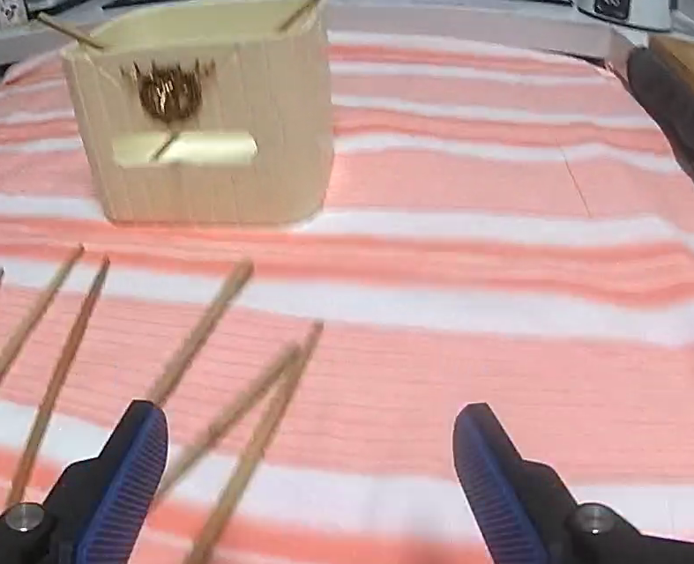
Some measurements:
Query: If you measured straight from the surface at (302,118) to the surface at (381,12) with a ruler, what would you get? Answer in a sentence.
Result: It's about 416 mm.
Query: Please determine whether the surface at (31,88) is closer to the camera than the surface at (302,118). Return a boolean.
Result: false
Query: Looking at this photo, what's the depth of the surface at (477,419)? Tell me briefly.
Result: Somewhere near 107 mm.
Query: Depth reading at the surface at (381,12)? Tell me briefly.
Result: 635 mm from the camera.
